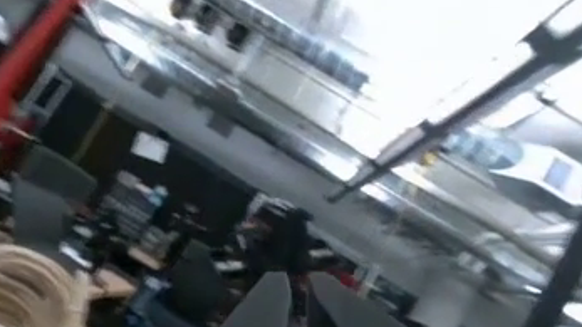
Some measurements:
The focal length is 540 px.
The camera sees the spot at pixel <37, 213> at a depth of 79 inches.
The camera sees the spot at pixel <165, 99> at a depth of 185 inches.
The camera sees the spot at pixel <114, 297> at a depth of 83 inches.
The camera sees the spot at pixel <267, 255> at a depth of 25 inches.
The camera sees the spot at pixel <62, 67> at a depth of 181 inches.
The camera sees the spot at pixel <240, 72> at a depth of 172 inches.
